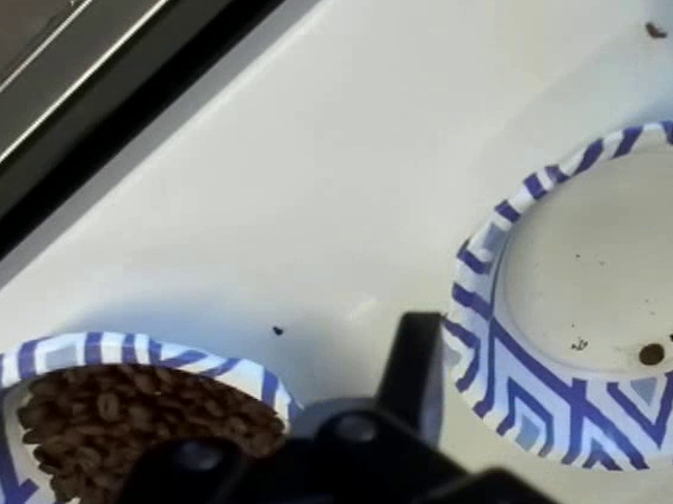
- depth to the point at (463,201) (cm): 30.5
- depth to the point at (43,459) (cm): 36.5
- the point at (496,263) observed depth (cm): 30.7
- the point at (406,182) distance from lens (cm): 30.2
